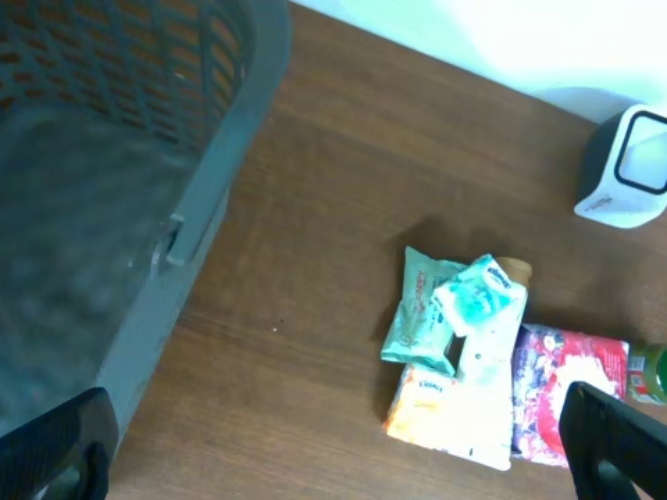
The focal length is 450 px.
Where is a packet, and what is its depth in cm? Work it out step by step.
Pixel: (418, 338)
Edge pixels: (417, 363), (440, 260)
Apparent size = √((440 − 417)² + (363 − 260)²) = 106 px
Real size ≈ 11.3 cm
Depth = focal length × real size / apparent size = 450 × 11.3 / 106 = 48.0 cm
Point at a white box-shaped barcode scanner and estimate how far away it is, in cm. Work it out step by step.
Pixel: (635, 146)
Edge pixels: (611, 224), (650, 108)
Apparent size = √((650 − 611)² + (224 − 108)²) = 122 px
Real size ≈ 13.9 cm
Depth = focal length × real size / apparent size = 450 × 13.9 / 122 = 51.3 cm
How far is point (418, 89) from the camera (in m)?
0.568
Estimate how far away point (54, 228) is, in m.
0.427
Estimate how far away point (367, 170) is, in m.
0.531
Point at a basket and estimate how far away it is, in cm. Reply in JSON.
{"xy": [82, 104], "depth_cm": 44.1}
